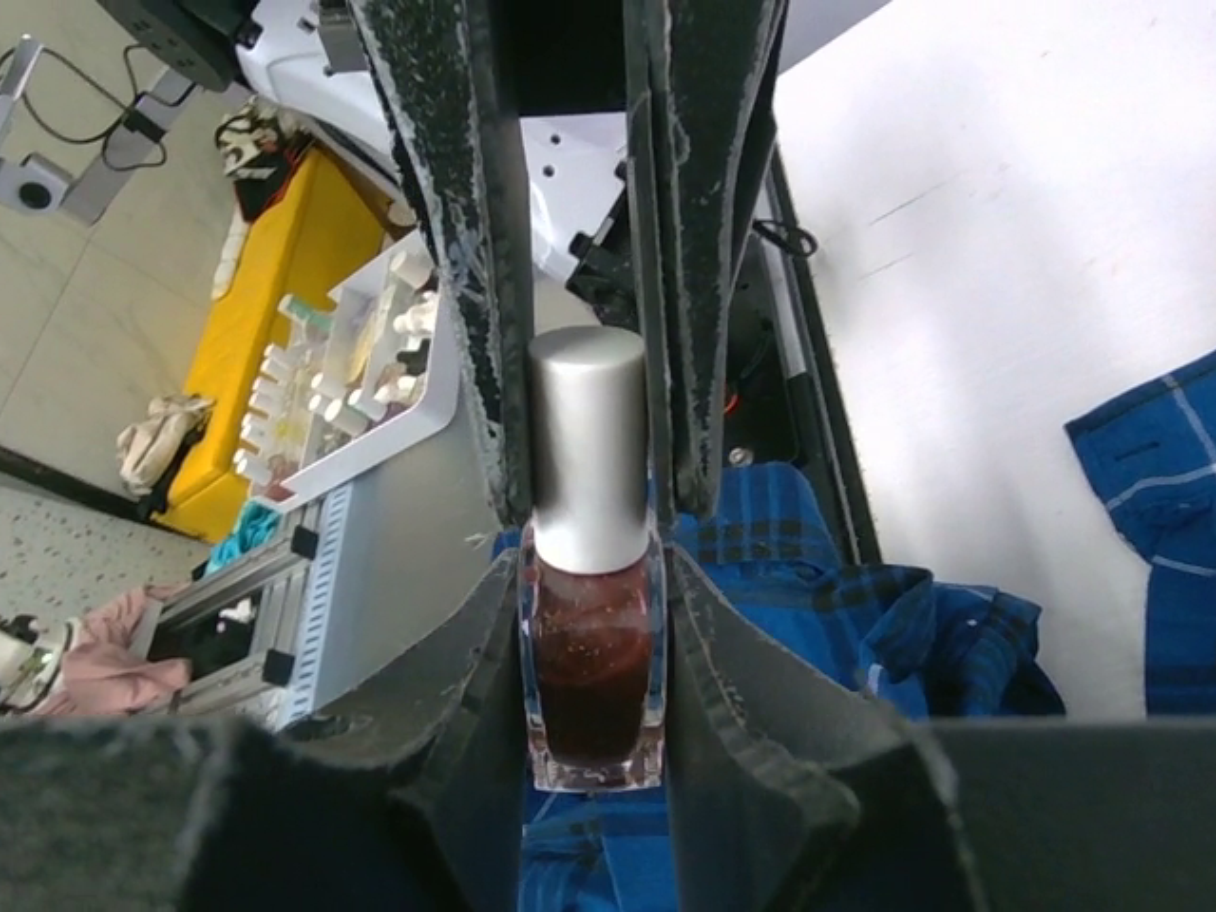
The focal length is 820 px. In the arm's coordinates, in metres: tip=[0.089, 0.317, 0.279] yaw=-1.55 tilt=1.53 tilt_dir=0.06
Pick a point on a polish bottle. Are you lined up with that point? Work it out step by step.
Polish bottle: pixel (591, 603)
Going straight down, the gripper lands at: (1029, 821)
Gap right in the image ~ 0.018 m (as if seen from straight overhead; perspective puts the point's pixel left of the landing spot)
Gap up in the image ~ -0.024 m (as if seen from straight overhead; perspective puts the point's pixel above the landing spot)
Image right, in the arm's axes = (cos(yaw), sin(yaw)) = (cos(-1.55), sin(-1.55)) = (0.021, -1.000)
Image up, in the arm's axes = (-sin(yaw), cos(yaw)) = (1.000, 0.021)
Move = gap right * image right + gap up * image up = 0.018 * (0.021, -1.000) + (-0.024) * (1.000, 0.021) = (-0.024, -0.019) m
Goal = tip + move = (0.089, 0.317) + (-0.024, -0.019) = (0.065, 0.298) m
Length of the move = sqrt((-0.024)**2 + (-0.019)**2) = 0.031 m
Lined up (within 0.02 m)? 0.031 >= 0.02, so no
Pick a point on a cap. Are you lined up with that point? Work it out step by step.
Cap: pixel (586, 360)
Going straight down, the gripper lands at: (1029, 821)
Gap right in the image ~ 0.036 m (as if seen from straight overhead; perspective puts the point's pixel left of the landing spot)
Gap up in the image ~ -0.006 m (as if seen from straight overhead; perspective puts the point's pixel above the landing spot)
Image right, in the arm's axes = (cos(yaw), sin(yaw)) = (cos(-1.55), sin(-1.55)) = (0.021, -1.000)
Image up, in the arm's axes = (-sin(yaw), cos(yaw)) = (1.000, 0.021)
Move = gap right * image right + gap up * image up = 0.036 * (0.021, -1.000) + (-0.006) * (1.000, 0.021) = (-0.005, -0.036) m
Goal = tip + move = (0.089, 0.317) + (-0.005, -0.036) = (0.084, 0.281) m
Length of the move = sqrt((-0.005)**2 + (-0.036)**2) = 0.036 m
Lined up (within 0.02 m)? 0.036 >= 0.02, so no
